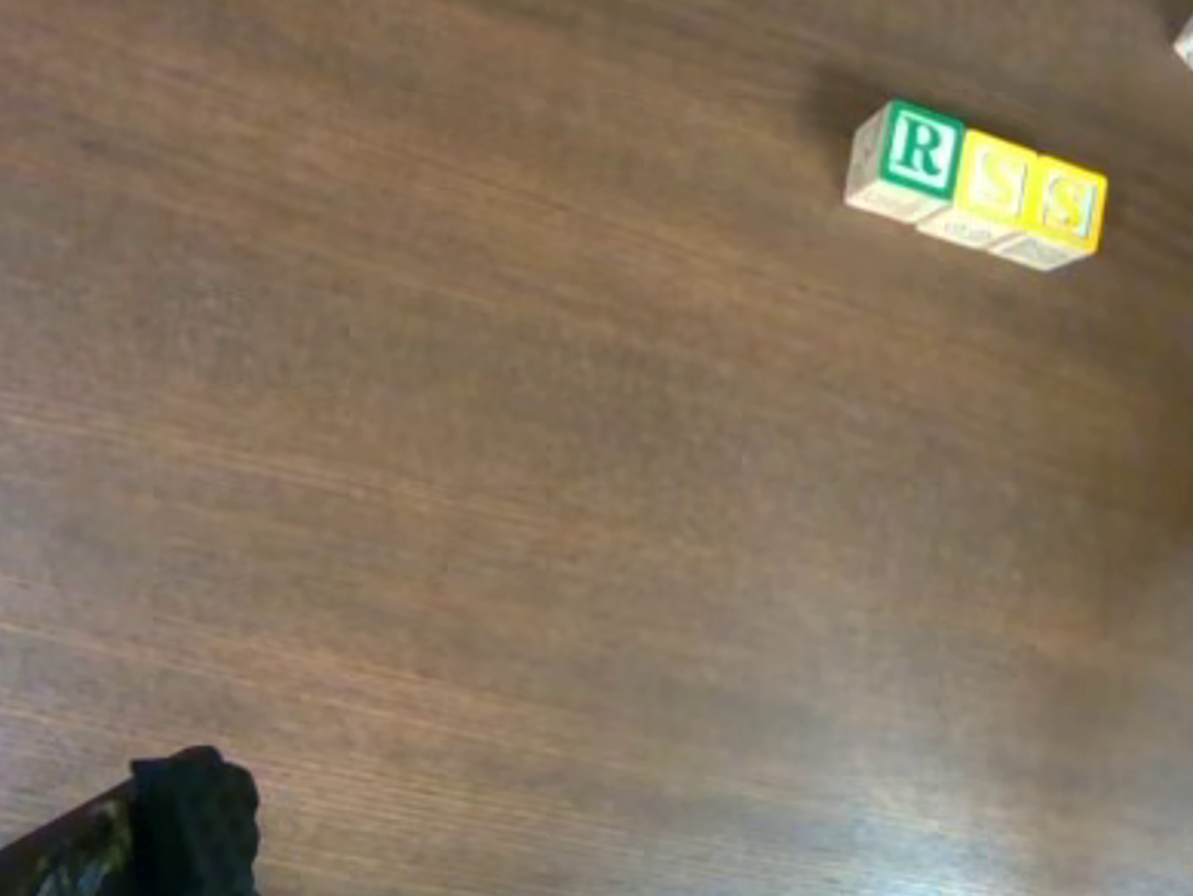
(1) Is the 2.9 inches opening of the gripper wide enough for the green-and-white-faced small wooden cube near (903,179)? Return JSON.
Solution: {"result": true}
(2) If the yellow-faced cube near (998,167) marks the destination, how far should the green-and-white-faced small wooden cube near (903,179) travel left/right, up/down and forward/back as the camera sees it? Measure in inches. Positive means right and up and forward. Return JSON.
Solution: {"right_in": 1.4, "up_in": 0.3, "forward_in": 0.4}
